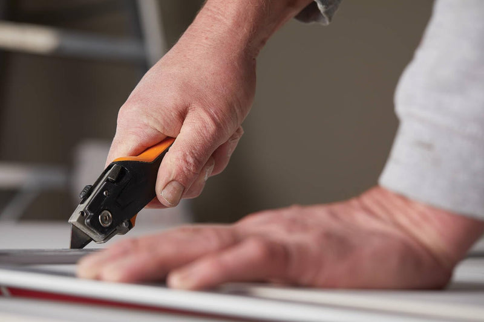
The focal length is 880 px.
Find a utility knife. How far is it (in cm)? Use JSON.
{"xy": [116, 197], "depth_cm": 52.3}
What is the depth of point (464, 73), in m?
0.574
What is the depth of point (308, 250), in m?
0.521
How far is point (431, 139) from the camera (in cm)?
58.0
